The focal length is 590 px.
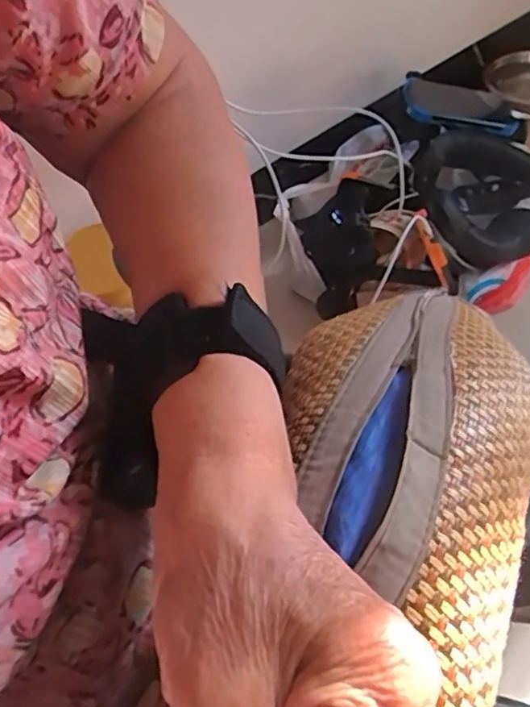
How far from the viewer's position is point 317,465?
0.802 ft

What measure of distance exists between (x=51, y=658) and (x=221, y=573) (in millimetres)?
95

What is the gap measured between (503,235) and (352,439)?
22.95 inches

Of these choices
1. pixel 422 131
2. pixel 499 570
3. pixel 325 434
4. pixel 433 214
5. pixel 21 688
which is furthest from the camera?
pixel 422 131

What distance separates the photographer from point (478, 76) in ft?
3.52

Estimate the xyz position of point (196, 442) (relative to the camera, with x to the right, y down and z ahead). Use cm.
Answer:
(-2.1, 2.7, 18.4)

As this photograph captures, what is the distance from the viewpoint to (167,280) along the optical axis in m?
0.23

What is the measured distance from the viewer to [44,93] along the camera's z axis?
21.2 cm

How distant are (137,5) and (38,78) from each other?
0.05 m

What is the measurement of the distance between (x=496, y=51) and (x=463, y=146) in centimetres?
48.4

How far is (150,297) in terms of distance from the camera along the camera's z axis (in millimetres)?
231

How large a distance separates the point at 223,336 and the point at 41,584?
0.320 feet

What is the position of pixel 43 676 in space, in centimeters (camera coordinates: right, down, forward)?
(-7.5, 10.9, 21.0)

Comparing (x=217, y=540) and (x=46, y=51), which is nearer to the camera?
(x=217, y=540)

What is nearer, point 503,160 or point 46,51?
point 46,51

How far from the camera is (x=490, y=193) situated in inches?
31.31

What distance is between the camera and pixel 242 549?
0.16 m

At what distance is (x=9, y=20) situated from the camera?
17.9 centimetres

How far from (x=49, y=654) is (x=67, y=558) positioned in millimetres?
37

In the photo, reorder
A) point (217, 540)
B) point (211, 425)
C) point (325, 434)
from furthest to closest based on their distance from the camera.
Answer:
point (325, 434)
point (211, 425)
point (217, 540)

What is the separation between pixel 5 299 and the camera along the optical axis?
175mm

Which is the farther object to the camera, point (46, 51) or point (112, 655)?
point (112, 655)

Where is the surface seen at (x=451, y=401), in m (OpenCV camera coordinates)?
(0.079, 0.020, 0.257)
